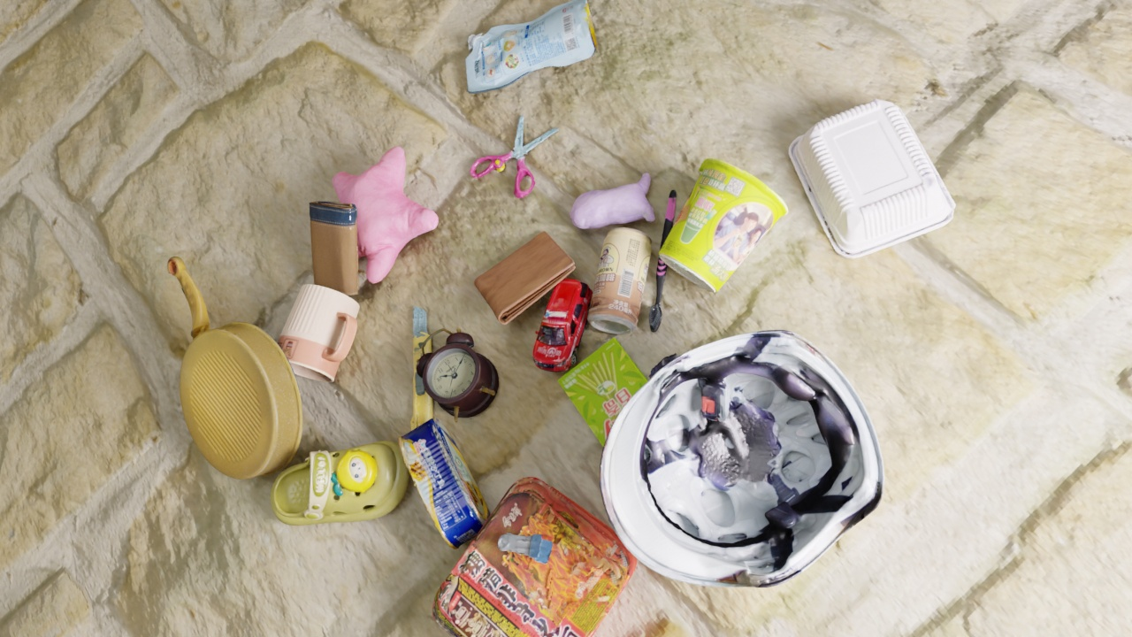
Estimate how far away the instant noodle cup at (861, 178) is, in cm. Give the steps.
Edges: (840, 112), (902, 242)
Actual size across the view: about 16.2 cm
Size in the image = sqrt((902 - 840)^2 + (242 - 112)^2) = 144 px
Focal length: about 810 px
Depth = focal length * actual size / size in the image = 810 * 16.2 / 144 = 91.1 cm
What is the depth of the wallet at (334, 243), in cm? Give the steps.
Edges: (333, 202), (336, 290)
Actual size across the view: about 11.5 cm
Size in the image = sqrt((336 - 333)^2 + (290 - 202)^2) = 88 px
Depth = focal length * actual size / size in the image = 810 * 11.5 / 88 = 105.9 cm
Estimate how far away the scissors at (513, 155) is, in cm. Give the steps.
Edges: (550, 128), (521, 198)
Actual size across the view: about 10.1 cm
Size in the image = sqrt((550 - 521)^2 + (198 - 128)^2) = 76 px
Depth = focal length * actual size / size in the image = 810 * 10.1 / 76 = 107.6 cm
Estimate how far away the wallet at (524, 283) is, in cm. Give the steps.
Edges: (488, 305), (564, 251)
Actual size across the view: about 11.5 cm
Size in the image = sqrt((564 - 488)^2 + (305 - 251)^2) = 93 px
Depth = focal length * actual size / size in the image = 810 * 11.5 / 93 = 100.2 cm
